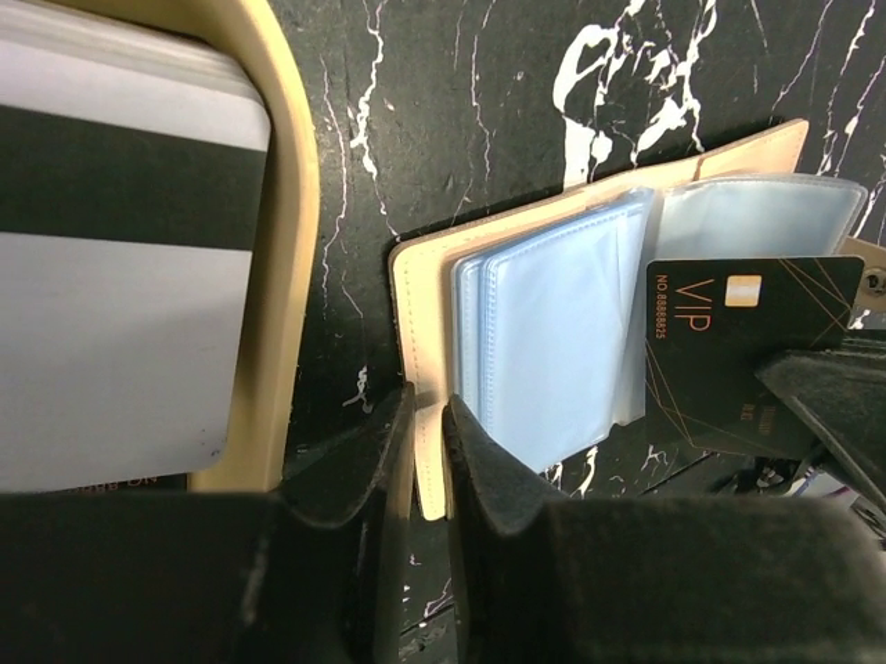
How far should you strafe to line up with the black VIP credit card at (x=721, y=317)? Roughly is fine.
right by 9 centimeters
How far must I push the gripper forward so the fingertips line up with the black VIP credit card at (x=721, y=317)? Roughly is fine.
3 centimeters
